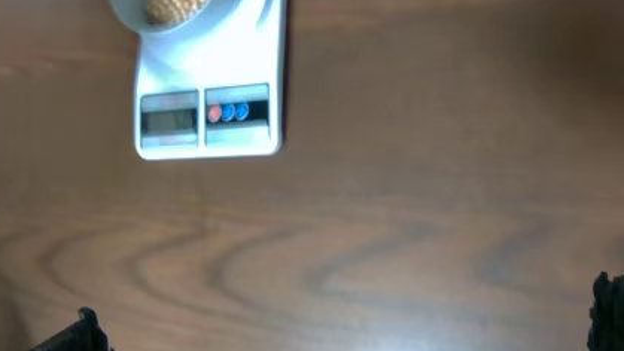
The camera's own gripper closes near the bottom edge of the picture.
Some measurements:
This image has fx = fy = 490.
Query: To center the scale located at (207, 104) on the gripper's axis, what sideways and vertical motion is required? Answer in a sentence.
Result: It's 11.8 cm left and 6.1 cm down in the gripper's frame.
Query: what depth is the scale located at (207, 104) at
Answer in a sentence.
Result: The depth is 44.3 cm.
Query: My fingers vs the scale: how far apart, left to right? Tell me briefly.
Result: Just about 11.8 cm left.
